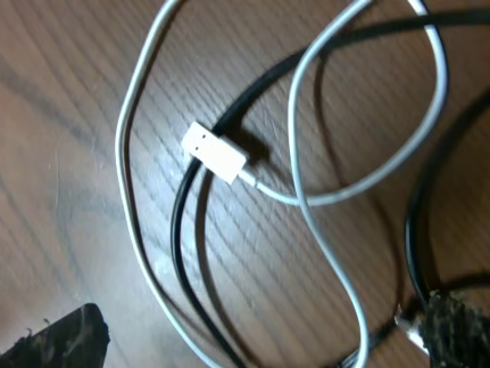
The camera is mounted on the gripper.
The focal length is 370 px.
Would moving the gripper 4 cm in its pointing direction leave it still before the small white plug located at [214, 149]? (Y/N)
Y.
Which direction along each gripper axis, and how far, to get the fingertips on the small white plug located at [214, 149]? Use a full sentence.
The TCP reaches the small white plug located at [214, 149] after a tool-frame translation of 1.7 cm to the left, 2.9 cm up and 7.2 cm forward.
